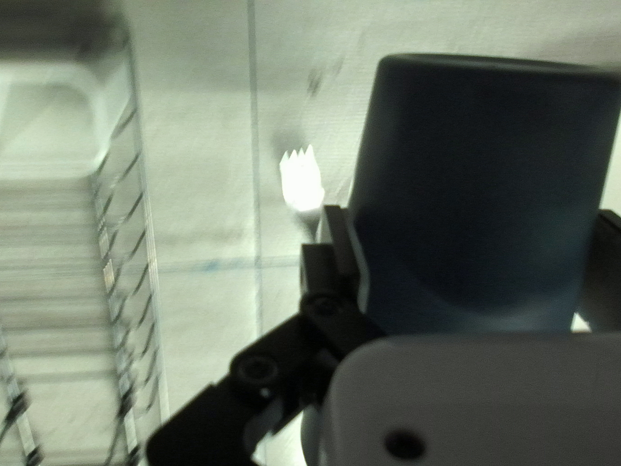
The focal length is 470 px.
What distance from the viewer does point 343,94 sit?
0.322 m

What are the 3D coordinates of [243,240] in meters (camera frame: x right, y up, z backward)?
(-0.053, -0.006, -0.364)

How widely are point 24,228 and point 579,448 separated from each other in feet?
1.177

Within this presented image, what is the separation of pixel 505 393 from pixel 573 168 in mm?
78

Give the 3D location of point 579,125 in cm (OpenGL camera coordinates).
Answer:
(6.8, 2.7, -12.4)

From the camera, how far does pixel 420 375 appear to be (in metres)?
0.076

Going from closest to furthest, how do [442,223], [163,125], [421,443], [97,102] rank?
1. [421,443]
2. [442,223]
3. [97,102]
4. [163,125]

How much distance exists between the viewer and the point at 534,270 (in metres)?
0.133

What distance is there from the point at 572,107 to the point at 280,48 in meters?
0.216

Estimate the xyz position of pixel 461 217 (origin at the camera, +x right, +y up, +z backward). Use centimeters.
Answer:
(4.0, 0.4, -13.0)

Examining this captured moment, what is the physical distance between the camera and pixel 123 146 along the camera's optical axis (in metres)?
0.311

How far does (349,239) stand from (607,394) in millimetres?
68

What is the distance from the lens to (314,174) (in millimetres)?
347

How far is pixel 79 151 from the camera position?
0.917ft

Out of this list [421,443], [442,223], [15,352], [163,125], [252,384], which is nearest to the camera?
[421,443]

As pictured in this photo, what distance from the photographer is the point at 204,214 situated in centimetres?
34.7

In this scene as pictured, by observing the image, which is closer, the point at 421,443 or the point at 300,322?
the point at 421,443

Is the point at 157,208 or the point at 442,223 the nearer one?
the point at 442,223

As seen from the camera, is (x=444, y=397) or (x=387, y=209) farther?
(x=387, y=209)

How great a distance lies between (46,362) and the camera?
384 mm

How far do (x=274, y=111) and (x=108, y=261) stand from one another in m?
0.172

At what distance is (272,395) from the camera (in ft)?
0.319
